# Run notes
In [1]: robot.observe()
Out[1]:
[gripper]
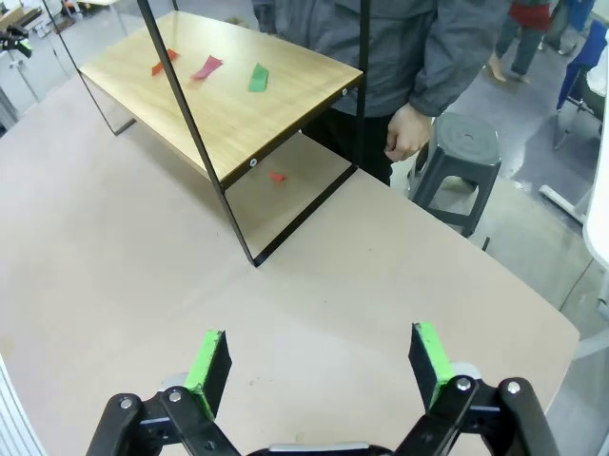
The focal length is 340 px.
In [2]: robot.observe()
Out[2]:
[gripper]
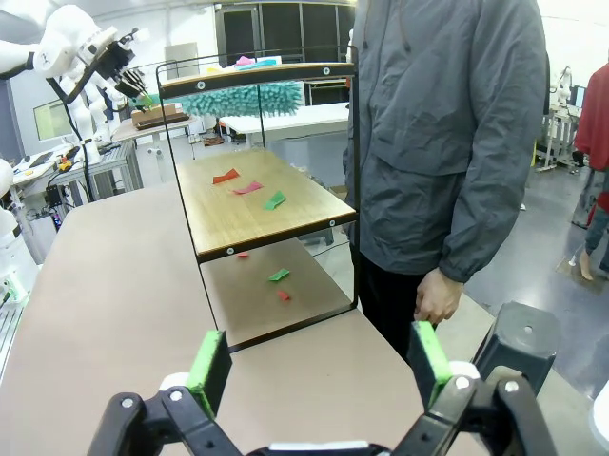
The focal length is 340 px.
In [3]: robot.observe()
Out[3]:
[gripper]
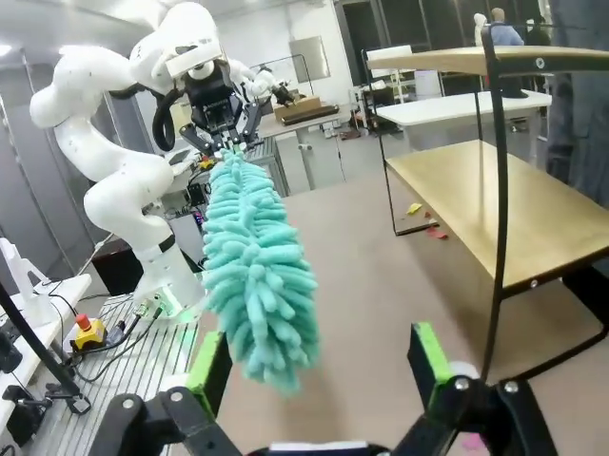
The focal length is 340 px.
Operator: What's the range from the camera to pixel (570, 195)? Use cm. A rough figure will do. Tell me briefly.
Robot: The camera is 34 cm from pixel (570, 195).
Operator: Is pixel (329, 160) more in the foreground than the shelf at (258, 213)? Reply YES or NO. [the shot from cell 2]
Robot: NO
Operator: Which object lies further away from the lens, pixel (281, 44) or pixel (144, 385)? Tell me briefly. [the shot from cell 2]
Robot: That would be pixel (281, 44).
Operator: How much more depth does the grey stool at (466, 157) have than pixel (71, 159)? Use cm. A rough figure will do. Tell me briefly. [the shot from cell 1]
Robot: by 50 cm
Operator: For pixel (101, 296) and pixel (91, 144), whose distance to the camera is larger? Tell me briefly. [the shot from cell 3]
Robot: Pixel (101, 296), it's more distant.
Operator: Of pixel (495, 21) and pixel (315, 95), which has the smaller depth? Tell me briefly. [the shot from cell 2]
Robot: Pixel (495, 21) sits closer.
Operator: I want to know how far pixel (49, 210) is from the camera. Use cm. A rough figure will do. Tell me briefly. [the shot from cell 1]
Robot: About 49 cm.
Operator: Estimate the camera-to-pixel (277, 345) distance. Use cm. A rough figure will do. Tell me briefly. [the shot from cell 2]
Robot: Maybe 46 cm.
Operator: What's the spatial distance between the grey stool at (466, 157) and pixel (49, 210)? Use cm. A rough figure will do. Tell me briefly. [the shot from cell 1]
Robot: I get 116 cm.
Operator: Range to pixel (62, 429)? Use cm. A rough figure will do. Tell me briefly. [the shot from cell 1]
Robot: 31 cm from the camera.
